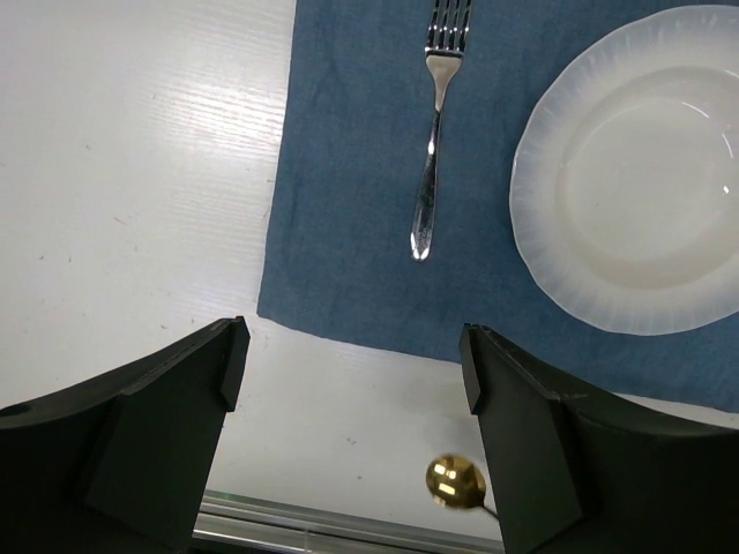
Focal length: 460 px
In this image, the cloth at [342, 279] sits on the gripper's left.
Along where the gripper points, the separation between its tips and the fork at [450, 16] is 24 centimetres.
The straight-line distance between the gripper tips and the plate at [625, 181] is 27 centimetres.
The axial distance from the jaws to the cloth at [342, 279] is 14 centimetres.
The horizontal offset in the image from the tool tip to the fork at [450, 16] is 6 centimetres to the right.
